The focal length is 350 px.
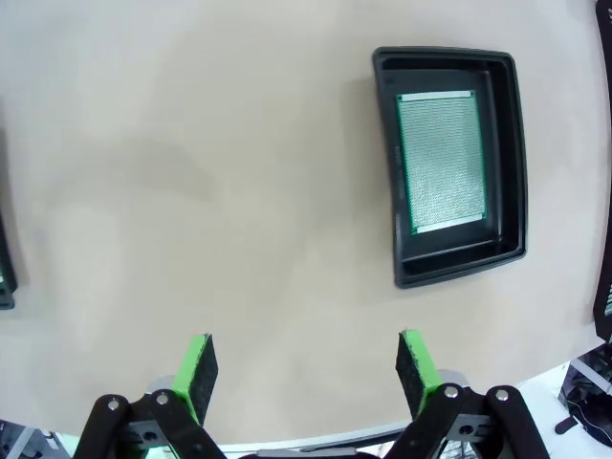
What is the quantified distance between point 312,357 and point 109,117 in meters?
0.28

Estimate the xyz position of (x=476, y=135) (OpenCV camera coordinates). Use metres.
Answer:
(0.154, -0.090, 0.280)

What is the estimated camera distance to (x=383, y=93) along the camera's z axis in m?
0.23

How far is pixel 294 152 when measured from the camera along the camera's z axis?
0.27 meters

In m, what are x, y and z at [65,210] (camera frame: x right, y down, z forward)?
(-0.216, -0.021, 0.253)

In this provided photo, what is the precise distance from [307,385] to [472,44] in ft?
1.20

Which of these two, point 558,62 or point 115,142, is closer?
point 115,142

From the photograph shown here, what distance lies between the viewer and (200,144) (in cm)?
25.7

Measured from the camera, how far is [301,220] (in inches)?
11.06

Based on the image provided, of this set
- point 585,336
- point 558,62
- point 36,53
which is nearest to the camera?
point 36,53

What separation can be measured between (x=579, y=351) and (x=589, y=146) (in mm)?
299

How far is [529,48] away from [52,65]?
1.512 ft

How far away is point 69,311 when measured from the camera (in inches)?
10.80

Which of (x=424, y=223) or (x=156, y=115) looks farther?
(x=424, y=223)

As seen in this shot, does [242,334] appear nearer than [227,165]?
No

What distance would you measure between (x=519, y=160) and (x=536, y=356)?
270 millimetres

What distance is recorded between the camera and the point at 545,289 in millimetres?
334

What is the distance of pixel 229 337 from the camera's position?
0.980ft

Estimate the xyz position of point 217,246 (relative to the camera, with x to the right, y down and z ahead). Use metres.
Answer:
(-0.074, 0.010, 0.278)

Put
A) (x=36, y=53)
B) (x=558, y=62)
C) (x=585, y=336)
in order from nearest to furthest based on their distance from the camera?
(x=36, y=53)
(x=558, y=62)
(x=585, y=336)

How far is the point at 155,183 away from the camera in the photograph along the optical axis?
0.26m

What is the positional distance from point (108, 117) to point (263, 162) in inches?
5.44

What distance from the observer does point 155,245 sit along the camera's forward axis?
27.1cm
